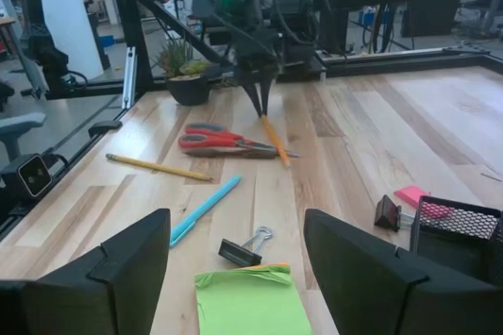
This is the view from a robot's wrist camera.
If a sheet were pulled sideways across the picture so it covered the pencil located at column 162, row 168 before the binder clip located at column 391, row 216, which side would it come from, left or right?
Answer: left
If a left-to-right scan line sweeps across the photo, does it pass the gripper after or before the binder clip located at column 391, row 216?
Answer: before
